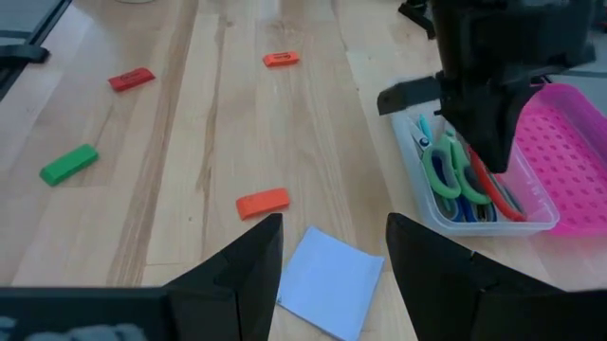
From the camera's view, which side of the gripper is the red eraser at (123, 81) on, left or right?
A) right
B) left
B
Held up as a printed transparency and seen from its printed side, which side of the pale blue notepad would the scissors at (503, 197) be on, left or right?
A) left
B) right
B
If a curtain were drawn across the photo starting from the right edge, would the scissors be hidden before the centre is?
A) yes
B) no
A
Compared with the pale blue notepad, does the thin green eraser at (77, 160) have more room between it and the photo's top edge?
A) yes
B) no
B
Pushing the thin green eraser at (77, 160) in a straight line until it touches the pale blue notepad: which way does the thin green eraser at (77, 160) travel in the camera's view, right or left?
A) right
B) left
A
To centre the red eraser at (123, 81) by extending the frame, which side should I extend, left or right?
A) right
B) left
B
